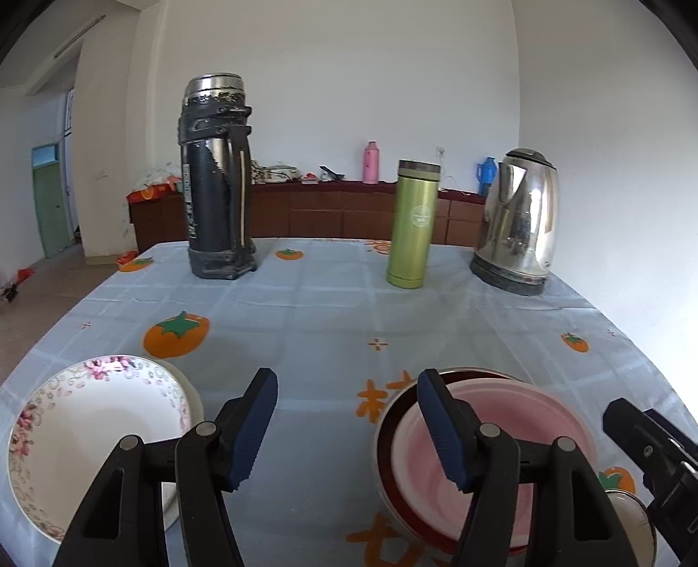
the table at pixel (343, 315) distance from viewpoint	34 cm
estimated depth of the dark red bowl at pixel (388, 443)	12 cm
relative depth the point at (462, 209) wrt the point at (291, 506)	188 cm
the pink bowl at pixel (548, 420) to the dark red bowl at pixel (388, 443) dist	10 cm
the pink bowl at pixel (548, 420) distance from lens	13 cm
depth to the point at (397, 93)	198 cm
